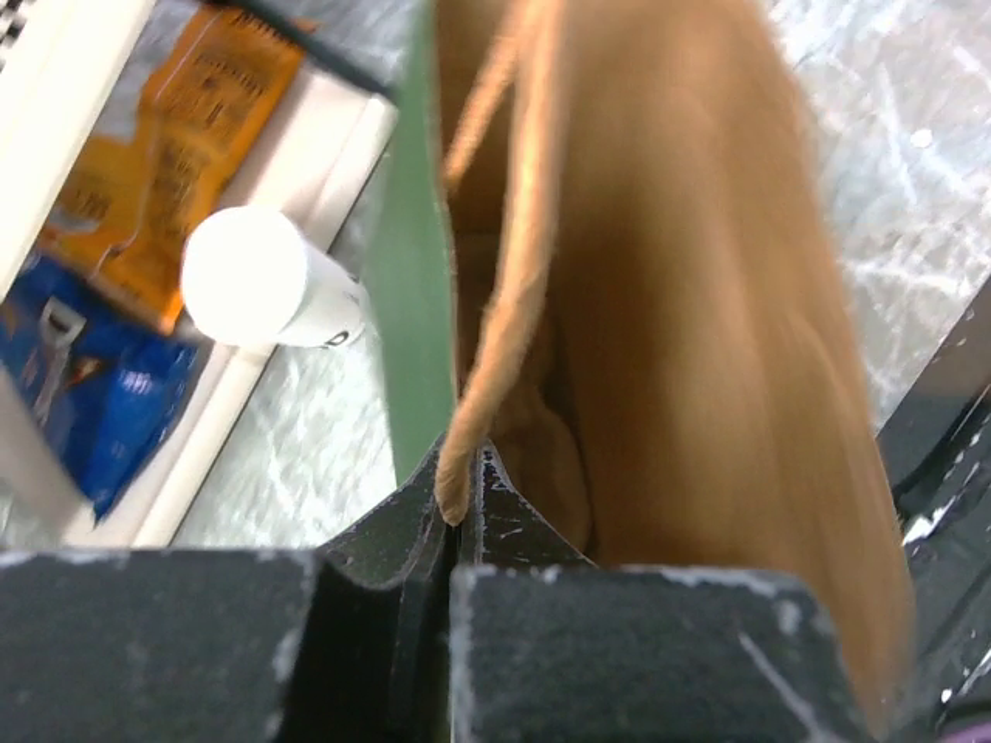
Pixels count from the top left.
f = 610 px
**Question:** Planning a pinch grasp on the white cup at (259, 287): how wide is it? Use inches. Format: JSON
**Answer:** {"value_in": 4.4}

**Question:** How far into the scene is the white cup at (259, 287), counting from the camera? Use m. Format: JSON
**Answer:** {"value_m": 0.372}

